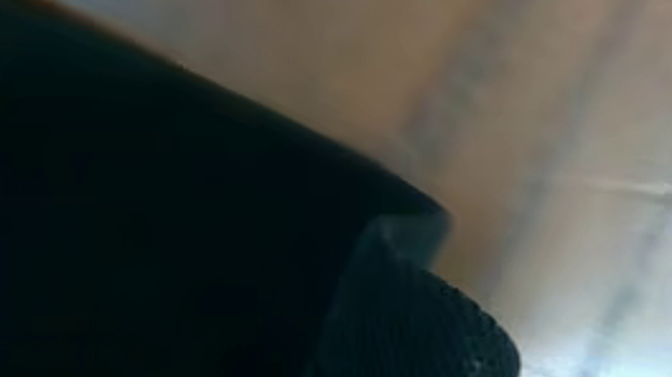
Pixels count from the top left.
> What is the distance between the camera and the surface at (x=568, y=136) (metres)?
0.119 metres
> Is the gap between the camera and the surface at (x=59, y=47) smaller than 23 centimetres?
Yes
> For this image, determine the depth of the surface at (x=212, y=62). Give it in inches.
4.8 inches
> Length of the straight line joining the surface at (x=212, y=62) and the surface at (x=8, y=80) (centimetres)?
2.8 centimetres
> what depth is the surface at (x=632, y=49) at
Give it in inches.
4.6 inches
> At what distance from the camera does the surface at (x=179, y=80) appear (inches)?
4.8 inches
